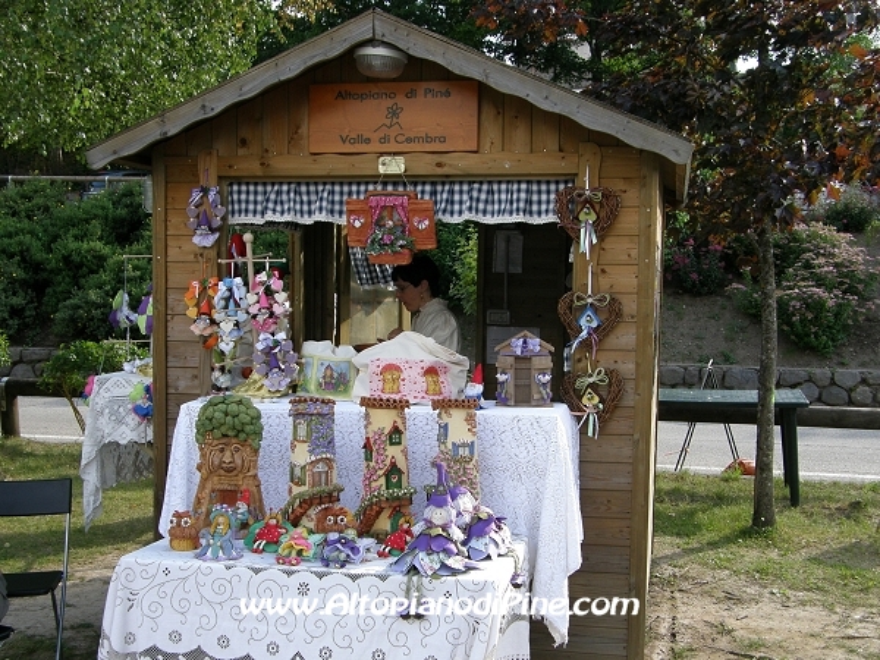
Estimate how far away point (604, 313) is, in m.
5.859
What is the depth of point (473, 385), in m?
5.723
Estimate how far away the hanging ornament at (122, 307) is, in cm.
727.0
